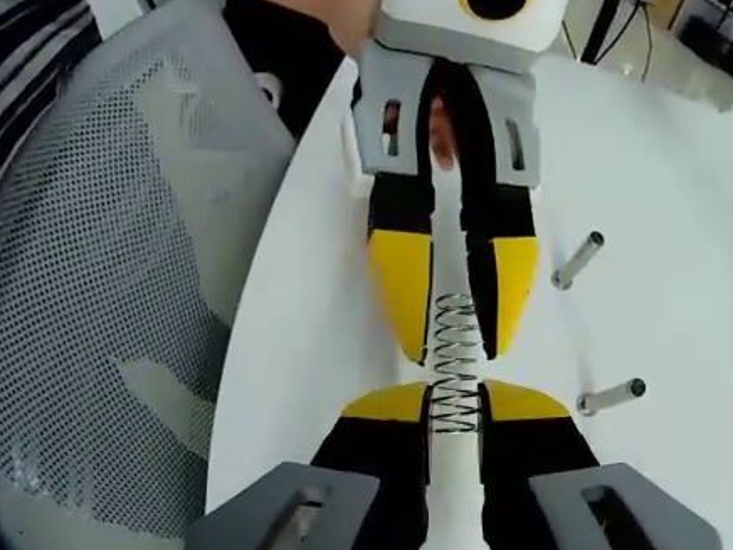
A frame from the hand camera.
Work out how far the spot at 617,446 is from the camera's viewpoint. Report lengths in m.
=> 0.173
Taking 0.1 meters as the threshold, is the spot at 722,199 beyond it from the camera?
=> Yes.
closest to cam between the spot at 676,216 and the spot at 185,54?
=> spot at 185,54
Estimate the camera's range to the spot at 572,95. Report lengths in m.
=> 0.359
Distance of the spot at 348,475 from camera < 0.1 meters?
=> Yes.
At what distance from the camera does the spot at 720,325 appear? Report lengths in m.
=> 0.199
